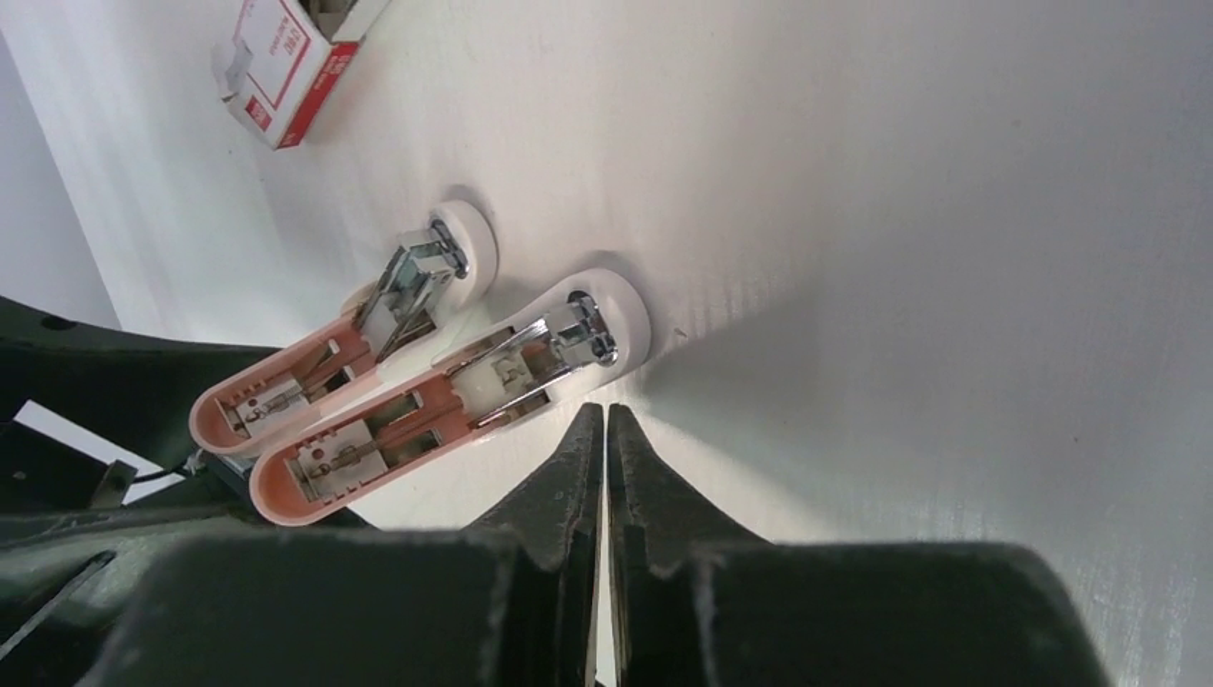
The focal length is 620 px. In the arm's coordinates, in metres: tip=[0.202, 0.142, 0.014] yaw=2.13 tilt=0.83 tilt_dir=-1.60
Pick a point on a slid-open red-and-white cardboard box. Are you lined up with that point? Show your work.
Slid-open red-and-white cardboard box: at (283, 57)
Where the gripper would land, going straight down: (630, 398)
Gap right in the picture ~ -0.130 m
Gap up in the picture ~ 0.077 m
Picture right, in the arm's axes = (cos(yaw), sin(yaw)) = (cos(2.13), sin(2.13)) = (-0.531, 0.848)
Picture up, in the arm's axes = (-sin(yaw), cos(yaw)) = (-0.848, -0.531)
Move = gap right * picture right + gap up * picture up = -0.130 * (-0.531, 0.848) + 0.077 * (-0.848, -0.531) = (0.004, -0.151) m
New position = tip + move = (0.202, 0.142) + (0.004, -0.151) = (0.206, -0.009) m
Length of the move = sqrt(0.004**2 + (-0.151)**2) = 0.151 m
Lined up (within 0.02 m)? 0.151 >= 0.02, so no
